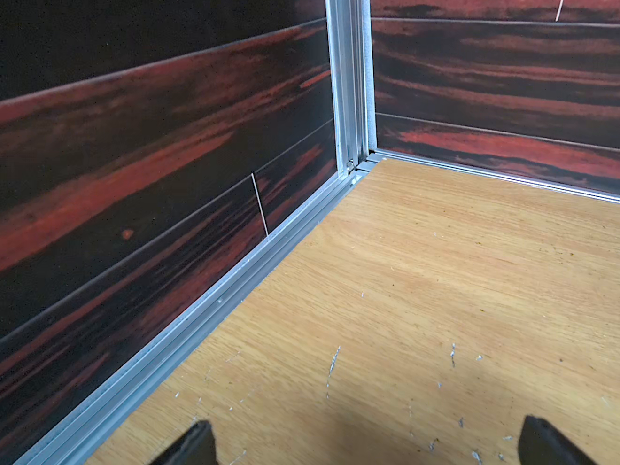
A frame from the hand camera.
1. Which one is more distant from the lens: point x=419, y=85 or point x=592, y=105?
Point x=419, y=85, it's more distant.
2. i need the depth for point x=441, y=8
No need to be exact.
About 33 centimeters from the camera.
3. Give the depth of point x=189, y=211 relative to the camera. No need to be exact.
Roughly 31 centimeters from the viewpoint.
4. what is distance of point x=183, y=185 to the camera
No need to be exact.
Roughly 30 centimeters.
5. Compute the depth of point x=390, y=424 in camera coordinates. No need to be exact.
It's about 18 centimeters away.
6. Could you tell me how far apart point x=441, y=8 and point x=390, y=424 really are? No need to be exact.
approx 38 centimeters
7. How far away does point x=270, y=19 sit from the point where this was shot? No need to be exact.
About 33 centimeters from the camera.
